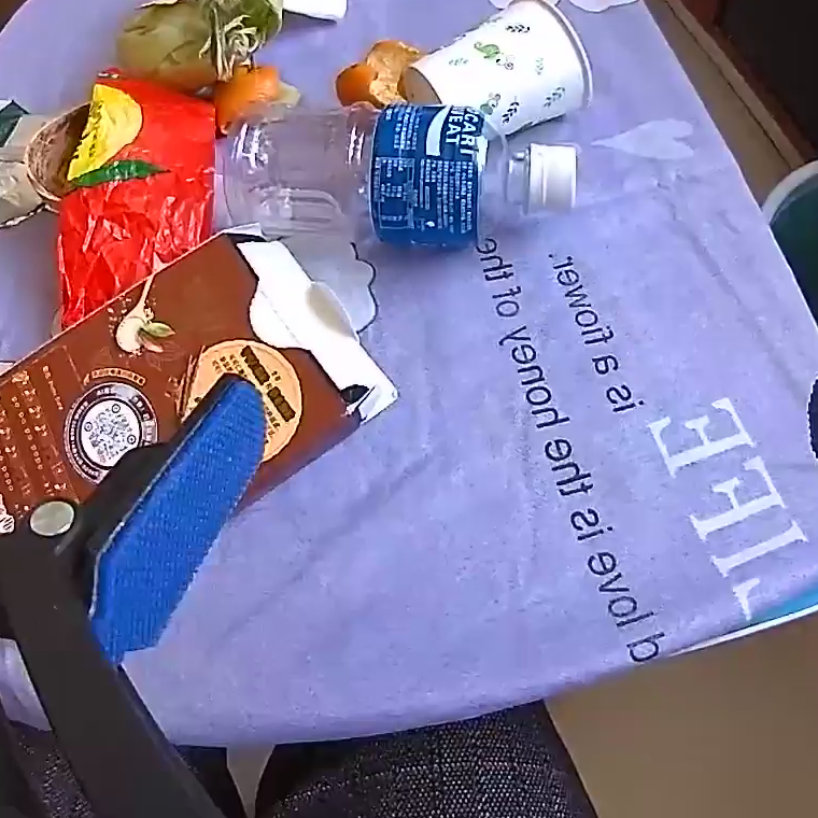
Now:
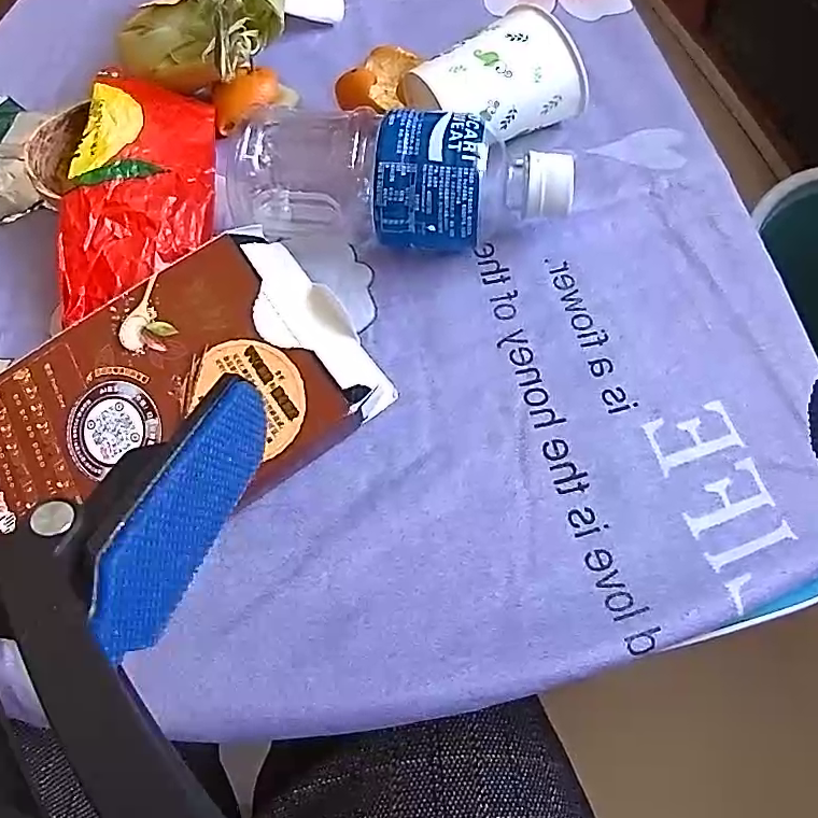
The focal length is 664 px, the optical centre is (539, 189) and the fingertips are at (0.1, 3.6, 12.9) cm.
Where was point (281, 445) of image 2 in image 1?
[278, 446]
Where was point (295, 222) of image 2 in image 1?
[295, 220]
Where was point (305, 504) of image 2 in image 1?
[305, 506]
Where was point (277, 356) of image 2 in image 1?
[273, 356]
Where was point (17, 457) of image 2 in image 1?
[16, 460]
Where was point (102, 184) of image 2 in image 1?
[101, 185]
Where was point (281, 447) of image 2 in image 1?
[278, 448]
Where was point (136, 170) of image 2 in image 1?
[135, 171]
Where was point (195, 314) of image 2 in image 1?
[192, 315]
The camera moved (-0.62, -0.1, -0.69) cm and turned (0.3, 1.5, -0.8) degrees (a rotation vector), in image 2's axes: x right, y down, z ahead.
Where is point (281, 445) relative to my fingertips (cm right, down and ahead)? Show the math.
In image 1: (278, 446)
Lens distortion: large, but it has little effect on this depth
Corrected for the turn = (278, 446) rotated by (-0.3, -1.5, 0.8) degrees = (254, 449)
Shift in x = 254 - 281 = -27 px
Pixels from centre = 254 - 539 = -285 px
Depth = (focal length * move right - pixels from centre * move ahead) / shift = (664 * (-0.62) - (-285) * (-0.69)) / (-27) = (-411.68 - 196.65) / (-27) = -608.33 / (-27) = 22.5 cm
Right of the camera: about -9.8 cm
Down from the camera: about 9.8 cm
Offset = (right, down, depth) - fingertips = (-9.8, 9.8, 22.5) - (0.1, 3.6, 12.9) = (-9.9, 6.2, 9.6) cm
Between the fingers? no
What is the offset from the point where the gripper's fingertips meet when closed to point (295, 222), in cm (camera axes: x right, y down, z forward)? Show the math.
In image 1: (295, 220)
Lens distortion: small
Corrected for the turn = (295, 220) rotated by (-0.3, -1.5, 0.8) degrees = (275, 220)
Shift in x = 275 - 295 = -20 px
Pixels from centre = 275 - 539 = -264 px
Depth = (focal length * move right - pixels from centre * move ahead) / shift = (664 * (-0.62) - (-264) * (-0.69)) / (-20) = (-411.68 - 182.16) / (-20) = -593.84 / (-20) = 29.7 cm
Right of the camera: about -11.5 cm
Down from the camera: about 1.6 cm
Offset = (right, down, depth) - fingertips = (-11.5, 1.6, 29.7) - (0.1, 3.6, 12.9) = (-11.6, -2.0, 16.8) cm
Between the fingers? no
